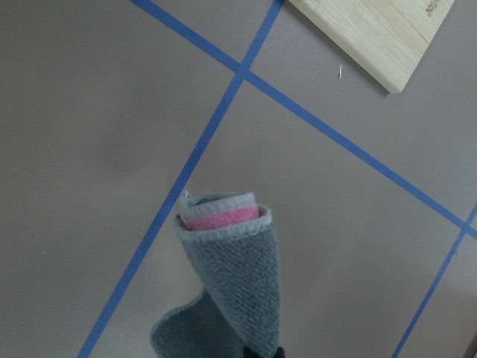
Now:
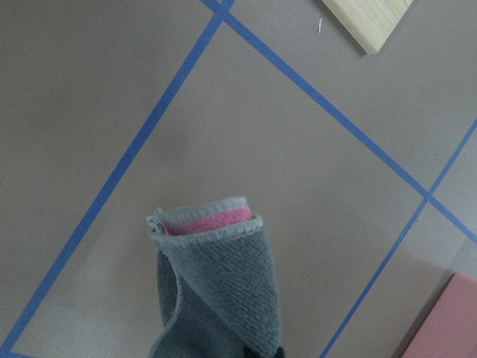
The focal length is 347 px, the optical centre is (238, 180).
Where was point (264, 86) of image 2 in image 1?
[288, 137]
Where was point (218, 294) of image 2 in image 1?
moved
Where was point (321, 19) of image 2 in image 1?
[341, 65]
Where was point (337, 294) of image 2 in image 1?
[379, 337]
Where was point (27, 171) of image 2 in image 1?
[64, 243]
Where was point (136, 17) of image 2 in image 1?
[161, 86]
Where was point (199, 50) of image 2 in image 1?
[223, 110]
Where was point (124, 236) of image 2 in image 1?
[159, 296]
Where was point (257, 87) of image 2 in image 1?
[282, 138]
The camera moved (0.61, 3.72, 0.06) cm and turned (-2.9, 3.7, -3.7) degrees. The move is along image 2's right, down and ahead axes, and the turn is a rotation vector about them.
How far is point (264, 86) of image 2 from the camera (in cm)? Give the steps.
In image 1: (288, 137)
Lens distortion: small
Corrected for the turn = (288, 137) rotated by (2.9, -3.7, 3.7) degrees = (269, 122)
Parallax in y = 122 - 86 = 36 px
Pixels from centre = 122 - 180 = -58 px
Depth = (focal length * move down - pixels from centre * move ahead) / parallax = (347 * 3.72 - (-58) * 0.06) / 36 = (1290.84 - (-3.48)) / 36 = 1294.32 / 36 = 36.0 cm
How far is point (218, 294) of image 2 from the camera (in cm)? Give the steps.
In image 1: it moved, so can't triangulate
Depth ≈ 16.2 cm
